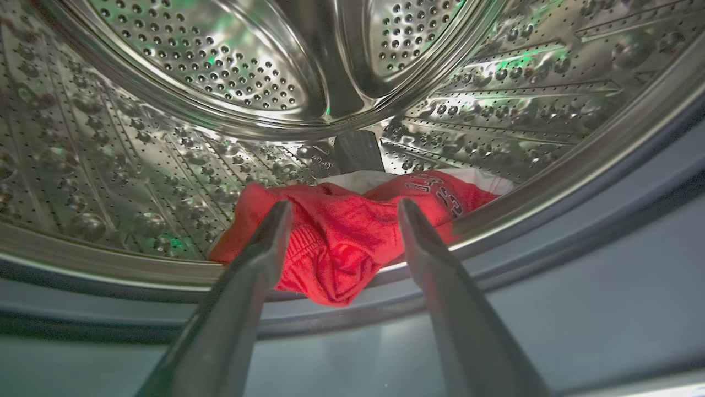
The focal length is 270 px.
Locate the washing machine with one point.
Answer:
[165, 166]

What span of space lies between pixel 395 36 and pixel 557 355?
1.200 ft

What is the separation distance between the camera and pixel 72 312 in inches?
4.73

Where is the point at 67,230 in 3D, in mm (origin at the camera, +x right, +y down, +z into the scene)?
(-152, 20, 140)

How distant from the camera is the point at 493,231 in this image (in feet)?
0.585

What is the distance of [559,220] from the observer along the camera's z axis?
151 millimetres

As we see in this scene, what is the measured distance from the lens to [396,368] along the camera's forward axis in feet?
0.521

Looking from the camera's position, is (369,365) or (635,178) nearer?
(635,178)

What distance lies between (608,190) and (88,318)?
0.264 m

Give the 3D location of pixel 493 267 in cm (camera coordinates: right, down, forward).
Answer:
(8.8, 4.6, 16.5)

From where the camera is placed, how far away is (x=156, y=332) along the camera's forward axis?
0.460 ft

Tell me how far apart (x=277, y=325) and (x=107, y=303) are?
91 millimetres

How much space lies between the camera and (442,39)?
1.176 ft

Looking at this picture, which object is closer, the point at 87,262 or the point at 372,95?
the point at 87,262

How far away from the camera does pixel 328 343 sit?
0.169m

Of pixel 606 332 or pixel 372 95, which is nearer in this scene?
pixel 606 332

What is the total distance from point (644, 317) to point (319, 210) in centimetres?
16.0

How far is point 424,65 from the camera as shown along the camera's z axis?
0.382 metres
